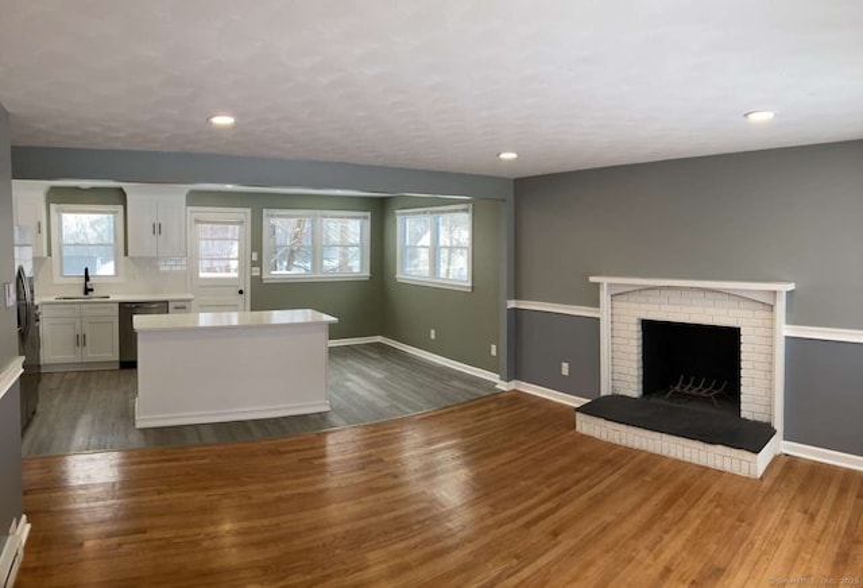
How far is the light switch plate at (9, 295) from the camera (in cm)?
280.9
